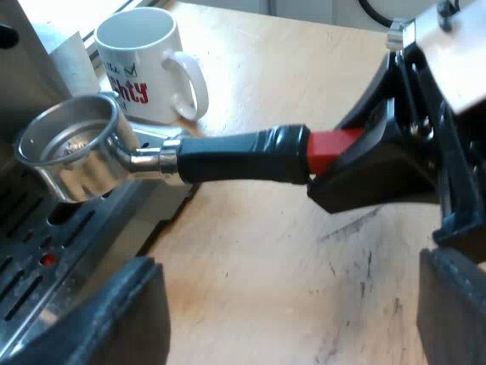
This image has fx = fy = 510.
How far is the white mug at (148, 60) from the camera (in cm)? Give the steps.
Real size ≈ 12.0 cm
Edge pixels: (127, 11), (174, 120)
Apparent size = √((174 − 127)² + (120 − 11)²) = 119 px
Distance from the camera = focal length × real size / apparent size = 510 × 12.0 / 119 = 51.4 cm
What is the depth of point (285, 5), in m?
1.396
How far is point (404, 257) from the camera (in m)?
0.417
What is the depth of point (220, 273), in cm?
41.6
